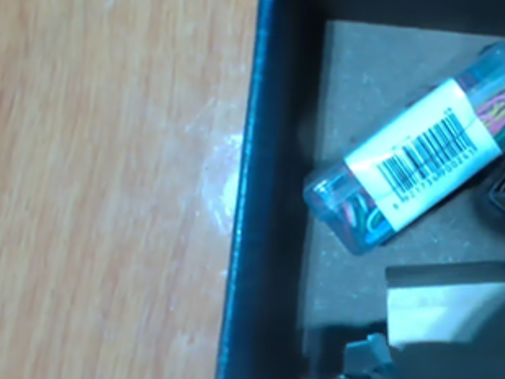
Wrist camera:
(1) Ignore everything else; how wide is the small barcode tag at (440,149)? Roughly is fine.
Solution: Approx. 12 millimeters.
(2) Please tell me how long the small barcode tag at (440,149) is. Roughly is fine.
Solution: Approx. 24 millimeters.
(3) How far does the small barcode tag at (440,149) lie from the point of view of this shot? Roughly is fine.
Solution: Approx. 192 millimeters.
